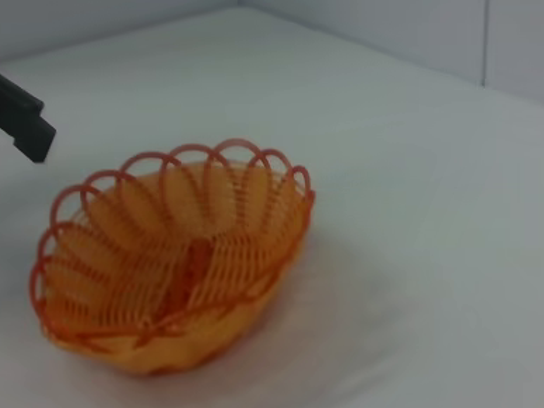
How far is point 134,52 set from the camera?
859 millimetres

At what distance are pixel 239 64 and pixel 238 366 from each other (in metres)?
0.448

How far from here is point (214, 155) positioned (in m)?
0.503

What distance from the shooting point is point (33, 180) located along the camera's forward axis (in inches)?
23.76

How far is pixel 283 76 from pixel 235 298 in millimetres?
420

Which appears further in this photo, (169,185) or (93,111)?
(93,111)

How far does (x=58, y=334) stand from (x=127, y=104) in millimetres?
393

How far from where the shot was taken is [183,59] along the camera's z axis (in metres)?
0.823

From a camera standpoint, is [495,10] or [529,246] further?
[495,10]

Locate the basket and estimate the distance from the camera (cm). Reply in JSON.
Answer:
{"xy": [172, 259], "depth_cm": 46.5}

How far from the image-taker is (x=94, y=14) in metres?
0.908

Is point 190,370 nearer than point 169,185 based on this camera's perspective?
Yes

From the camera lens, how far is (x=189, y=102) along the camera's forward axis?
2.353 ft

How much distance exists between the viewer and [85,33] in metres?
0.909

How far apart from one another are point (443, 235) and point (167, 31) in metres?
0.521

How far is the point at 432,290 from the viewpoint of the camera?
0.436 metres

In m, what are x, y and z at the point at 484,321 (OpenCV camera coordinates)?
(0.101, 0.056, 0.409)

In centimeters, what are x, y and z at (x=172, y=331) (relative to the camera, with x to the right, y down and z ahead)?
(-4.1, 5.3, 34.9)
